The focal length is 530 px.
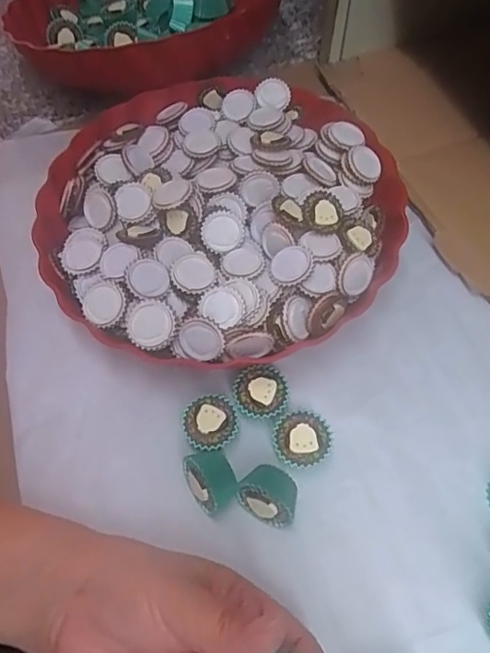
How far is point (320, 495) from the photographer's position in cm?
30.7

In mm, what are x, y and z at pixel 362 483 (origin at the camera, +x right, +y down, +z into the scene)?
(66, 89, 312)

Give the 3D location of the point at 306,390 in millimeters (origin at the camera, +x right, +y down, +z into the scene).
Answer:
(37, 38, 329)

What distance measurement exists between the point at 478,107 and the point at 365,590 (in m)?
0.487

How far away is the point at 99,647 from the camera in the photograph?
0.242 metres

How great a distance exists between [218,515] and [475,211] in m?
0.288

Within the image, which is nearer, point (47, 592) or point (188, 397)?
point (47, 592)

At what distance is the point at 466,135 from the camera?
0.433m

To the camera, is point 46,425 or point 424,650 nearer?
point 424,650

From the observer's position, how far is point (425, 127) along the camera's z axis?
1.426 feet

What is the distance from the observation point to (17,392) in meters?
0.339

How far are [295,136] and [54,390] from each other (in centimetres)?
24.4

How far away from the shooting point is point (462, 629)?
27.7cm

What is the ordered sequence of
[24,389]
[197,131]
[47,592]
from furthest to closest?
[197,131] > [24,389] > [47,592]

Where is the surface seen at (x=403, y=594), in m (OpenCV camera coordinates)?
(0.081, 0.136, 0.286)

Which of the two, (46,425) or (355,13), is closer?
(46,425)

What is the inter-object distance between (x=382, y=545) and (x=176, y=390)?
0.462 ft

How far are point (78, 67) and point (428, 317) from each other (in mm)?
325

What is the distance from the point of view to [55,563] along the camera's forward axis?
26.2 cm

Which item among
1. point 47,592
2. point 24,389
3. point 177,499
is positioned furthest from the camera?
point 24,389

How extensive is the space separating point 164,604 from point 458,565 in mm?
156

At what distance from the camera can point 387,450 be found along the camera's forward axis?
1.050 ft

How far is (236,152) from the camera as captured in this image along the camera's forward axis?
0.372 m
